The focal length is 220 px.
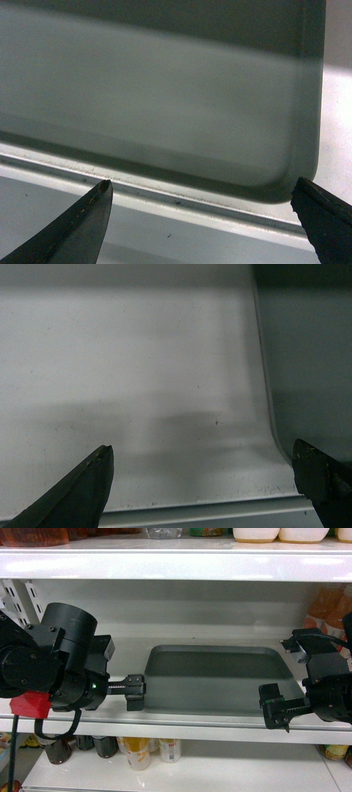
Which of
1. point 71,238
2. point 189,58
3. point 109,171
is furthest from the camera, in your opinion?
point 189,58

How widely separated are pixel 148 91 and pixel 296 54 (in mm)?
128

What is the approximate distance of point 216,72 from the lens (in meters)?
0.181

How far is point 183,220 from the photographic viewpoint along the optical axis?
6.02 inches

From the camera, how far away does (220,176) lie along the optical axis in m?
0.155

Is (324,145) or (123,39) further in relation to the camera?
(123,39)

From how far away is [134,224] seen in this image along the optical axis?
165 mm

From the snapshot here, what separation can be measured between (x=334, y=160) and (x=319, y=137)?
19mm

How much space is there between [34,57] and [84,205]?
0.563ft

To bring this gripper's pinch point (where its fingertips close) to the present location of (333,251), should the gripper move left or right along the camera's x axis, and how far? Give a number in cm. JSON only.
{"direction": "right", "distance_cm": 4.5}

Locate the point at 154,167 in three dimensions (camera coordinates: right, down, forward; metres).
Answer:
(-0.017, 0.021, 0.158)

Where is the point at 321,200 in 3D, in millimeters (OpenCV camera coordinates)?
(55, 24, 84)

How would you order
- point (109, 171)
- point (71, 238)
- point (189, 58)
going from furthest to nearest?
point (189, 58)
point (109, 171)
point (71, 238)

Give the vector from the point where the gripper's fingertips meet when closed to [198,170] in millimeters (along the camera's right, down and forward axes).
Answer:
(5, 0, 55)

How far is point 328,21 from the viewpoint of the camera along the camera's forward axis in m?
0.191

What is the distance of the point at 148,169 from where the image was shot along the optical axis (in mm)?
158

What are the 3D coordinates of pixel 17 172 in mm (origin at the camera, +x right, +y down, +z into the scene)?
(-122, 27, 165)

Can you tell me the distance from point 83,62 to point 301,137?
0.186 m

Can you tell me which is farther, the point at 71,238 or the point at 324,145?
the point at 324,145

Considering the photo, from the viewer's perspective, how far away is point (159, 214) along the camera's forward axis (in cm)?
15.5

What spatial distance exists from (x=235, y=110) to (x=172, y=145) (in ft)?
0.183

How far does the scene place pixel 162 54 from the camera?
187 millimetres

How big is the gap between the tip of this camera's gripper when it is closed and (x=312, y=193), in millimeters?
47

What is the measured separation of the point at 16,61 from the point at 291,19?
24.5 cm

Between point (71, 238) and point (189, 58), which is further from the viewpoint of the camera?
point (189, 58)

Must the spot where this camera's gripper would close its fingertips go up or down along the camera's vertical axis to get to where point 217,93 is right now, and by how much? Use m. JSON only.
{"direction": "up", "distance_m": 0.058}

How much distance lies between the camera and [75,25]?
0.198 m
